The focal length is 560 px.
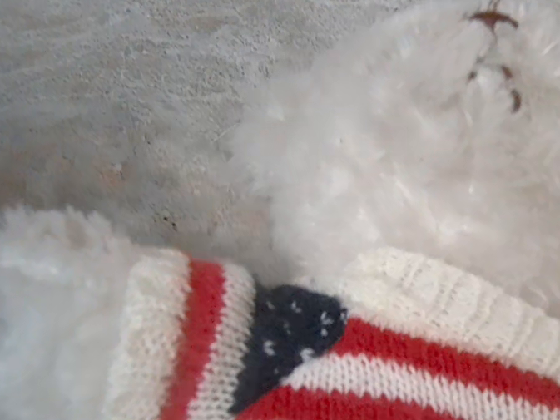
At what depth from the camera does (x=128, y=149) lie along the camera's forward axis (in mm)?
296

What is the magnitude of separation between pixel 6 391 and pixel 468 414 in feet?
0.336

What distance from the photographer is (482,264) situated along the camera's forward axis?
14.0cm

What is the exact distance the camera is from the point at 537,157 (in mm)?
144

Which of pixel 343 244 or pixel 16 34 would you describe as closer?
pixel 343 244

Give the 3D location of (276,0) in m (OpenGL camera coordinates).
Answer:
(0.004, 0.100, -0.342)

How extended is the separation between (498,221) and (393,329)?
43 millimetres

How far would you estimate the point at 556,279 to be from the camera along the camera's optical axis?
0.469 ft

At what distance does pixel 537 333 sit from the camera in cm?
12.2

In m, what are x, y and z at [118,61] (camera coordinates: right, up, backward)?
(-0.072, 0.062, -0.332)

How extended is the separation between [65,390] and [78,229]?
0.110ft

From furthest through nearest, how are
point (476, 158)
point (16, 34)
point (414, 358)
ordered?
point (16, 34), point (476, 158), point (414, 358)

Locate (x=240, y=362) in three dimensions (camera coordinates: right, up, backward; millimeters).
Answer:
(-8, -31, -124)

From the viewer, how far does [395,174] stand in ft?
0.493

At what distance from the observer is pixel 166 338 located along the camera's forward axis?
0.127 meters

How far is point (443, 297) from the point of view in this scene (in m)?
0.126

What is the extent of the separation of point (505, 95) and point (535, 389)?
0.235 ft

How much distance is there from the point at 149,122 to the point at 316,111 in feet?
0.483

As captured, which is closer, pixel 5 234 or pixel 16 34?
pixel 5 234

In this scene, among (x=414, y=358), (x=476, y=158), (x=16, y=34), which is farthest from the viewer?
(x=16, y=34)

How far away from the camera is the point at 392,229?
147 mm
